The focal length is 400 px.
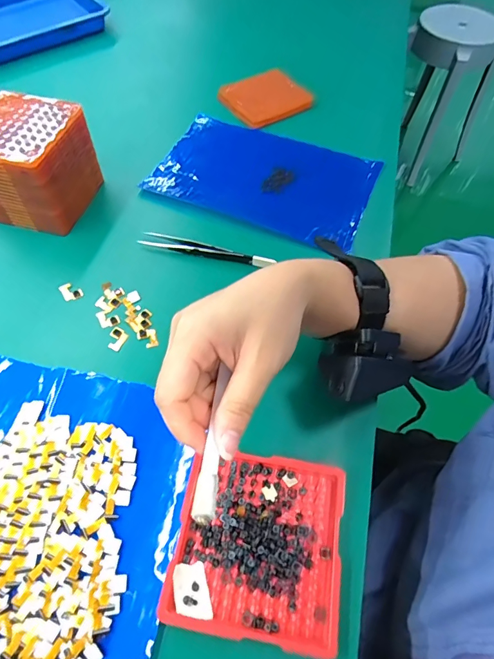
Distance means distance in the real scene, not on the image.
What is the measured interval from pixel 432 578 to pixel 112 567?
20.5 cm

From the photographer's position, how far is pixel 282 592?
23.3 cm

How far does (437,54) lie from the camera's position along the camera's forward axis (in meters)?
1.190

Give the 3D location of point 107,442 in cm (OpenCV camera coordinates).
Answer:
(-9.7, 7.9, 27.5)

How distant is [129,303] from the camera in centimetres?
33.5

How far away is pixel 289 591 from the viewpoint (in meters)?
0.233

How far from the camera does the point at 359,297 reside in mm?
262

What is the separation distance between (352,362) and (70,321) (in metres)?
0.227

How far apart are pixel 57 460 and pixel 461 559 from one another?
10.58 inches

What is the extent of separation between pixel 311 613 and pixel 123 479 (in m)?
0.139

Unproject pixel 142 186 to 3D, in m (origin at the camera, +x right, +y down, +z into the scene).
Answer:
(-0.107, -0.147, 0.406)

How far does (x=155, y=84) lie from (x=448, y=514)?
0.630 meters

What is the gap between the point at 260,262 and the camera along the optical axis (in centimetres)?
35.7

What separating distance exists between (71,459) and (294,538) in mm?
156

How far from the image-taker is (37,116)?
1.115ft

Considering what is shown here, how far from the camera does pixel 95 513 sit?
0.252 meters

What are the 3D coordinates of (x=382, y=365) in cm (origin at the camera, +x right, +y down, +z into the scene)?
(8.9, 2.4, 26.1)

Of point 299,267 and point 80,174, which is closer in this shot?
point 299,267

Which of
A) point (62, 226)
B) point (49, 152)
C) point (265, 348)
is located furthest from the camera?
point (62, 226)

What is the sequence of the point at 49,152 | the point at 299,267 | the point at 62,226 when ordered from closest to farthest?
the point at 299,267
the point at 49,152
the point at 62,226

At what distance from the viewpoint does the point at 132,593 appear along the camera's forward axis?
0.233 metres

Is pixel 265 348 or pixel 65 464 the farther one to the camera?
pixel 65 464

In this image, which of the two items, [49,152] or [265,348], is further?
[49,152]
